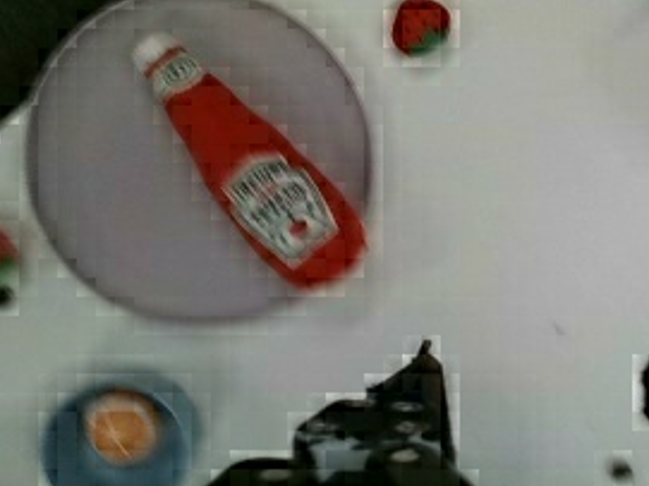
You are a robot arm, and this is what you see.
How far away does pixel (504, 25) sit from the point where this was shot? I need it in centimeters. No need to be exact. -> 54 centimeters
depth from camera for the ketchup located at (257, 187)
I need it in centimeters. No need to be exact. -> 50 centimeters
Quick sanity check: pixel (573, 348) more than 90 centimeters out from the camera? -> no
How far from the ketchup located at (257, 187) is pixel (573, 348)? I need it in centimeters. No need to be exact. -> 26 centimeters
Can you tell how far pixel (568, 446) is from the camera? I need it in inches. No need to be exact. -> 21 inches
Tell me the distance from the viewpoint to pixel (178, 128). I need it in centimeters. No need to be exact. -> 53 centimeters
